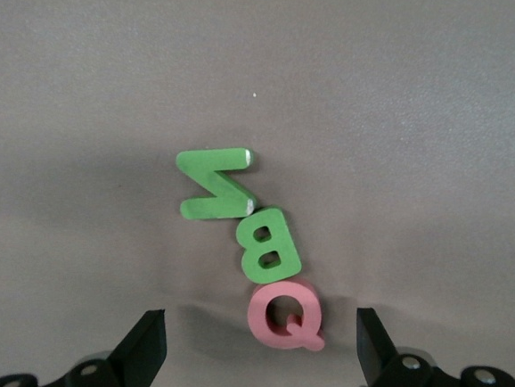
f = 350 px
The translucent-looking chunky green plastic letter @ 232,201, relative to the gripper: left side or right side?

The translucent-looking chunky green plastic letter @ 232,201 is positioned to the gripper's left.

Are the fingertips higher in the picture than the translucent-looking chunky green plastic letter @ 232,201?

No.

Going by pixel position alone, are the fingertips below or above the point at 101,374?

In the 2D image, the fingertips are above the point at 101,374.

